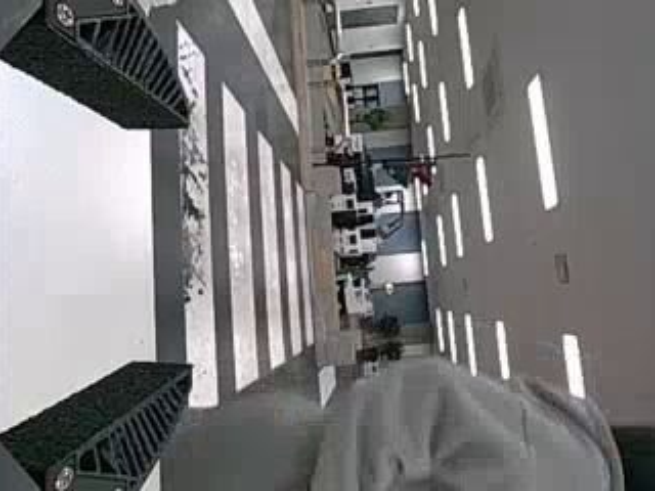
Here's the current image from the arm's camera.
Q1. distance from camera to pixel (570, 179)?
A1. 359.8cm

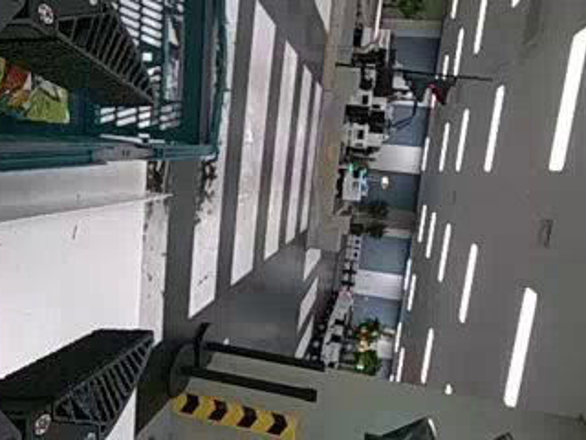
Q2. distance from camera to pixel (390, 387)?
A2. 289.1cm

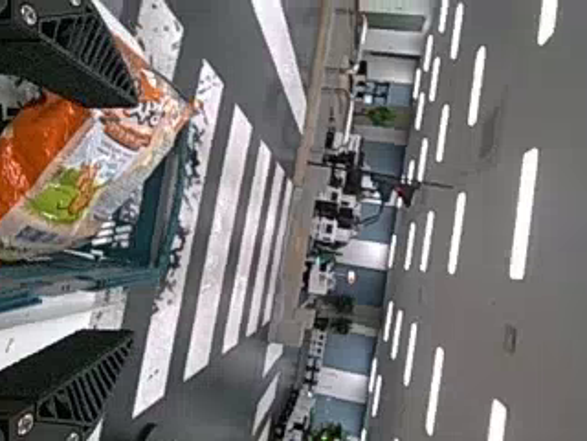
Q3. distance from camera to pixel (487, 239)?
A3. 487.7cm

